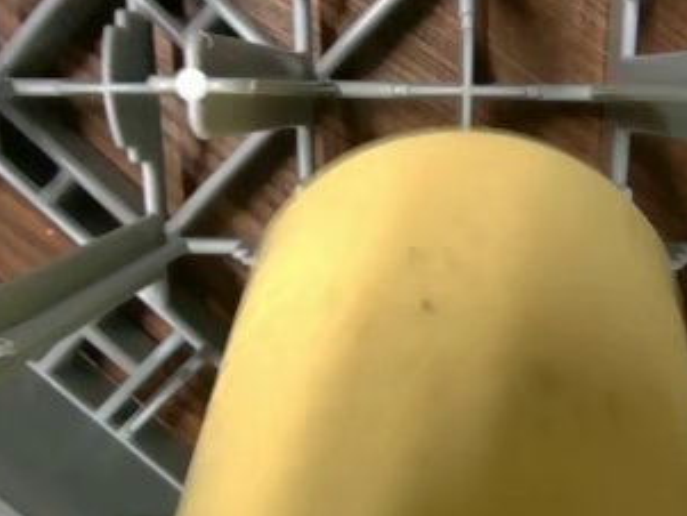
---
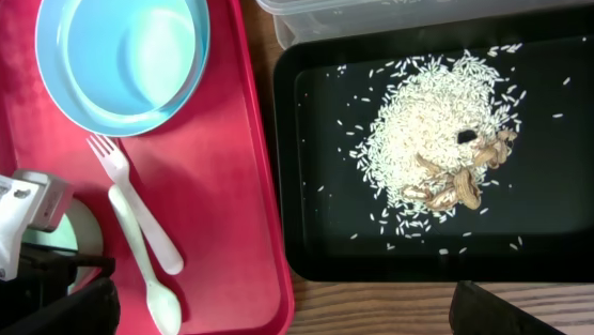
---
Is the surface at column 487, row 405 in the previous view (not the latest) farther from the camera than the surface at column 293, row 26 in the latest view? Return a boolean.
False
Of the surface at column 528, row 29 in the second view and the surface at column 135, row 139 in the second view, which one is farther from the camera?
surface at column 135, row 139 in the second view
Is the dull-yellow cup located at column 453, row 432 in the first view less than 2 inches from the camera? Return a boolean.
False
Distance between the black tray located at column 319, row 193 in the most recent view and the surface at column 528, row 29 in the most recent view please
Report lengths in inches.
7.9
